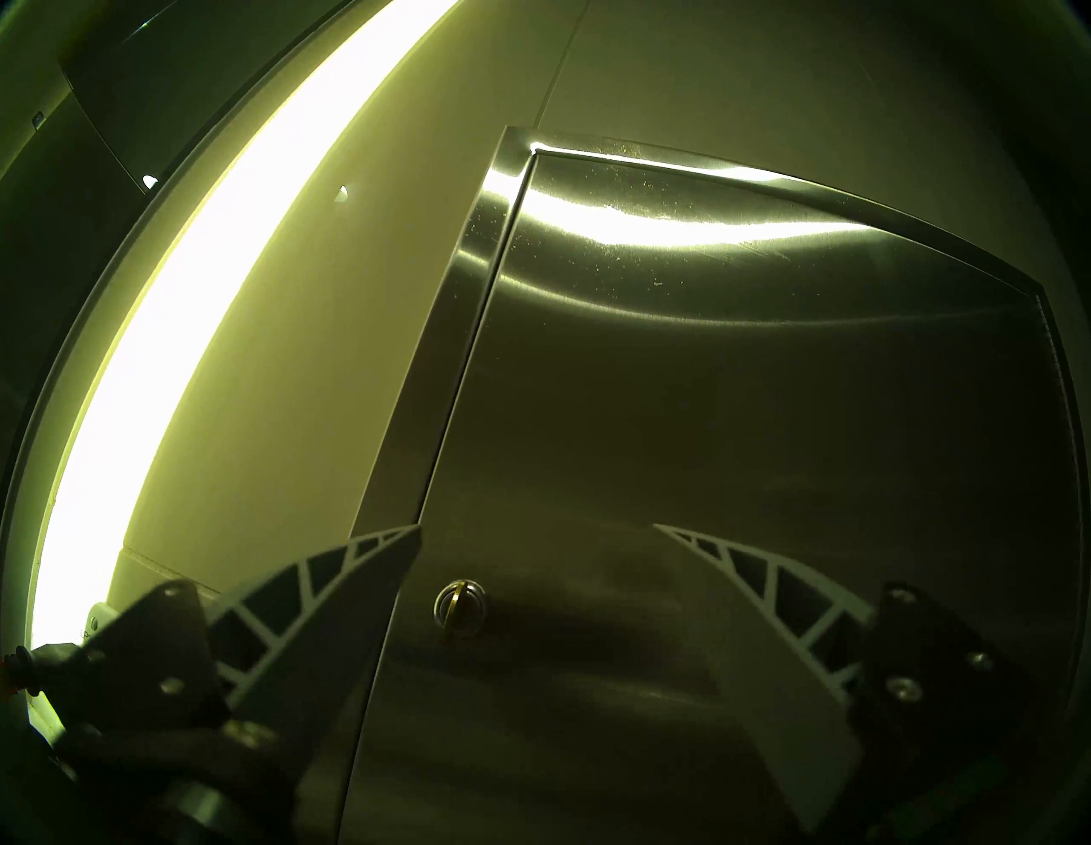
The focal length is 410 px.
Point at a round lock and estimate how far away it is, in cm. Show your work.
Pixel: (460, 606)
Edge pixels: (459, 579), (459, 637)
Span in pixels = 637 − 579 = 58 px
Real span ≈ 2.1 cm
Distance from the camera = focal length × real span ÷ span in pixels = 410 × 2.1 ÷ 58 = 14.8 cm
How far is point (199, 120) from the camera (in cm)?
18.5
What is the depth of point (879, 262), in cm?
21.2
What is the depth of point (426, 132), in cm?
26.0
